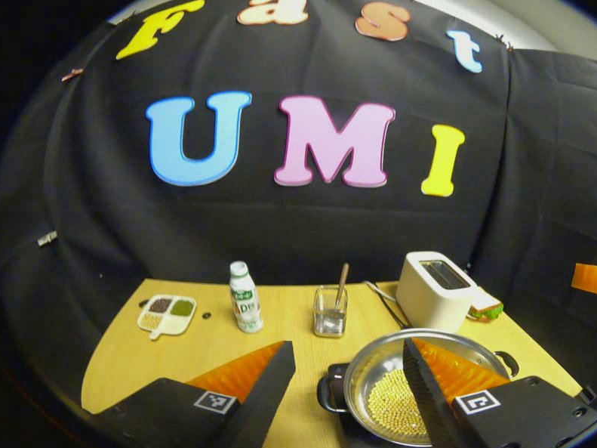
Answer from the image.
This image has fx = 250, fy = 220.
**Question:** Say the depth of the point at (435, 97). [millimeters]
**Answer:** 627

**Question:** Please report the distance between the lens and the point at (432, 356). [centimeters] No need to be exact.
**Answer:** 10

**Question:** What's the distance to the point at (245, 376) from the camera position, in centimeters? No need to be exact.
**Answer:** 10

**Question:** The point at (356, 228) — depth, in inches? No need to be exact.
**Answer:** 31

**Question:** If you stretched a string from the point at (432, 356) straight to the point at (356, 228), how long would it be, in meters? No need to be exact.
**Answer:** 0.71

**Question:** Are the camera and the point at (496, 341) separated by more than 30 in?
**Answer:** No

